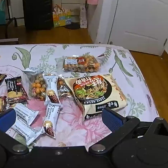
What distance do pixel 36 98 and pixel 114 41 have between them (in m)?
1.300

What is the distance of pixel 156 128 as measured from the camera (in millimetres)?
79

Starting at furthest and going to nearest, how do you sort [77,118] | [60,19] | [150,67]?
1. [60,19]
2. [150,67]
3. [77,118]

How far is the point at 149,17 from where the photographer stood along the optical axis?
125.1cm

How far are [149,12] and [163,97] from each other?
90.6cm

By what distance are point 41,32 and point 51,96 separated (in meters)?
1.483

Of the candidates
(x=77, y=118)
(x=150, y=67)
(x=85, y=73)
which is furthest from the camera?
(x=150, y=67)

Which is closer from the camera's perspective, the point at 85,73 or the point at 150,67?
the point at 85,73

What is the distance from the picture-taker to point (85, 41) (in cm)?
156.6

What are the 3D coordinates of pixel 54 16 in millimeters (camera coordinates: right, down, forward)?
(-364, -907, 1597)

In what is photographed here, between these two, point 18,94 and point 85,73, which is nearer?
point 18,94

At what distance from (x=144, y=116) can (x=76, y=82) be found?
25.8 cm

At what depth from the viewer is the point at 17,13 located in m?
1.479

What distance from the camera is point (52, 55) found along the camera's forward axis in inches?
22.46

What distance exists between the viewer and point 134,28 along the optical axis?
1355 millimetres

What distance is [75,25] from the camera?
5.855 feet

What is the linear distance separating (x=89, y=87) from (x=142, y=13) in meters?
1.292

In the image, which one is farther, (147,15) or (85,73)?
(147,15)

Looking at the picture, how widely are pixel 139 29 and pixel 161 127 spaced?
156.7cm

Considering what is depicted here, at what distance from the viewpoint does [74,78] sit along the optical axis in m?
0.431

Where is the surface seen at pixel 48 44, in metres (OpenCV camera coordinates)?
(-0.177, -0.201, 0.646)

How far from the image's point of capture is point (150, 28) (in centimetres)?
136.4

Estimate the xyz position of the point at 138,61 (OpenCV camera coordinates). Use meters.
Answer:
(0.654, -0.252, 1.488)
